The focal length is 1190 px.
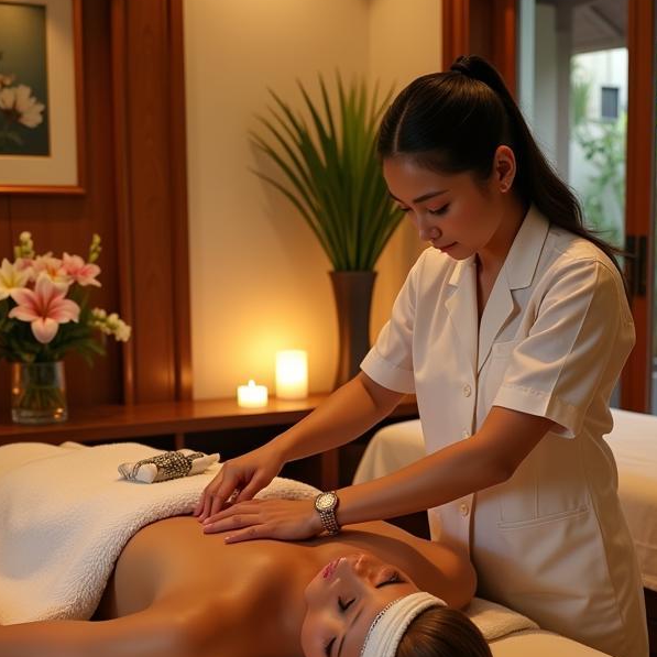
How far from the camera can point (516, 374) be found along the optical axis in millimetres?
1729

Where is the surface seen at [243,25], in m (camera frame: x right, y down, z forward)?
(-0.29, -1.05, 4.19)

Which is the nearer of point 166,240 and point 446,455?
point 446,455

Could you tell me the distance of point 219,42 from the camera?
4.15m

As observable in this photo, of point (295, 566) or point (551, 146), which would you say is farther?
point (551, 146)

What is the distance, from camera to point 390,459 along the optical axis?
3.42 metres

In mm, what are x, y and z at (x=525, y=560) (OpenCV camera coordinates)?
(314, 370, 1890)

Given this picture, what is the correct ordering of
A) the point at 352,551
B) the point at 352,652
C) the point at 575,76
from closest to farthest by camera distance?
the point at 352,652, the point at 352,551, the point at 575,76

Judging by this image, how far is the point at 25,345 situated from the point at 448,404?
6.26 feet

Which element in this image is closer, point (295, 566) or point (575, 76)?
point (295, 566)

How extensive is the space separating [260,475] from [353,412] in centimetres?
25

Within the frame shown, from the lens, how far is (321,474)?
4017mm

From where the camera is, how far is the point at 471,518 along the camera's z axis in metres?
1.94

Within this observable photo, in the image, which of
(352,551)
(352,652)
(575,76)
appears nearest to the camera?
(352,652)

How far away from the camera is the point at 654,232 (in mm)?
3547

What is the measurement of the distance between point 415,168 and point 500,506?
557 millimetres

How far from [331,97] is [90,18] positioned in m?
0.90

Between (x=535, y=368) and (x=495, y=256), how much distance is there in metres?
0.25

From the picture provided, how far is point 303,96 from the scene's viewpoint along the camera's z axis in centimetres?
431

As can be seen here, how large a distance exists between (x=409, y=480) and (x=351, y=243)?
244 cm

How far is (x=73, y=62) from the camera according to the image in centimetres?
394

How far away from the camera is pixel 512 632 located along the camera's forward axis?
1.80 meters

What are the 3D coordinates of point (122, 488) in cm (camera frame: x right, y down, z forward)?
(-36, 28, 207)
